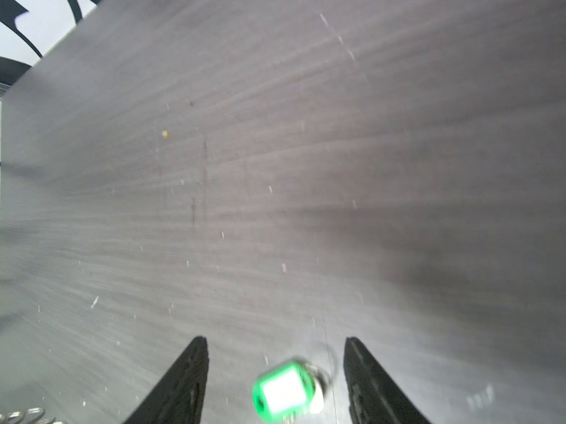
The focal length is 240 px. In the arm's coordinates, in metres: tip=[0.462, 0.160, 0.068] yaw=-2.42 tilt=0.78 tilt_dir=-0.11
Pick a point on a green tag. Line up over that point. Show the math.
Green tag: pixel (285, 389)
Where the gripper would land: (322, 312)
Error right in the picture ≈ -0.022 m
Error up in the picture ≈ -0.043 m
Picture right, in the arm's axes = (cos(yaw), sin(yaw)) = (cos(-2.42), sin(-2.42)) = (-0.751, -0.661)
Picture up, in the arm's axes = (-sin(yaw), cos(yaw)) = (0.661, -0.751)
Move = error right × picture right + error up × picture up = -0.022 × (-0.751, -0.661) + (-0.043) × (0.661, -0.751) = (-0.012, 0.047) m
Goal = tip + move = (0.462, 0.160) + (-0.012, 0.047) = (0.450, 0.207) m
Length of the move = √((-0.012)² + 0.047²) = 0.049 m
Lined up to begin with (within 0.02 m)? 0.049 ≥ 0.02, so no
